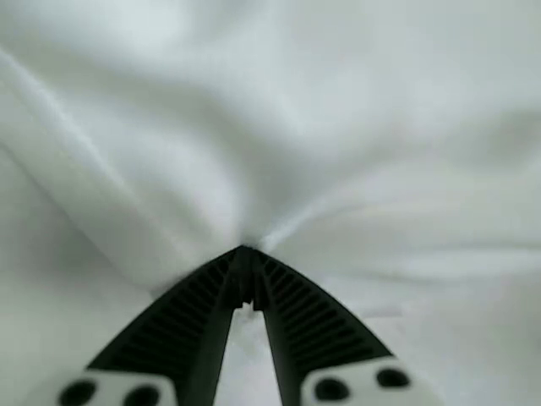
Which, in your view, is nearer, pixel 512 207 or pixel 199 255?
pixel 512 207

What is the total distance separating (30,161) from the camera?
4.06 inches

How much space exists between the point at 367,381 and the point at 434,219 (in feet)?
0.17

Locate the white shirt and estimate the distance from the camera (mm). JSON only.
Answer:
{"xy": [338, 127], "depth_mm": 108}

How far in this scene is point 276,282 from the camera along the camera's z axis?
0.417 feet

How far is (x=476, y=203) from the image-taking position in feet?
0.37

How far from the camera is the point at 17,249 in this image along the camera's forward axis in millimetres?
111

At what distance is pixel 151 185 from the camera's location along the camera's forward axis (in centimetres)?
13.4

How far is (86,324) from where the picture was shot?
0.13m

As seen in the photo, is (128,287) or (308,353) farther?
(128,287)

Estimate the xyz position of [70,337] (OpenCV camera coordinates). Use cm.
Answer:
(-6.7, 4.5, 12.9)

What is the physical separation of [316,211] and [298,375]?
0.05 meters

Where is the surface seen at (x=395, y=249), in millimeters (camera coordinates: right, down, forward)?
(39, 14, 120)

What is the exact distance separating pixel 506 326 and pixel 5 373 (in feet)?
0.59

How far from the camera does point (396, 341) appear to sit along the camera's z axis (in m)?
0.14

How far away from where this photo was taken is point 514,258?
0.12m

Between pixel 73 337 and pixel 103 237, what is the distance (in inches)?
1.58

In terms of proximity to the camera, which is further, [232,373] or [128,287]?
[232,373]
